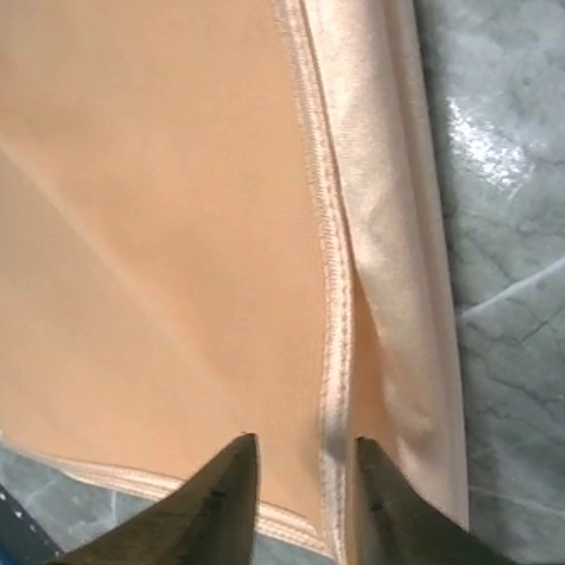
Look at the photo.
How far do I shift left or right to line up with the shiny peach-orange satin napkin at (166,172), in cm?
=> Left by 4.0 cm
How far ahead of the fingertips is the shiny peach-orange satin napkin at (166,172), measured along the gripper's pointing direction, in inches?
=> About 3.1 in
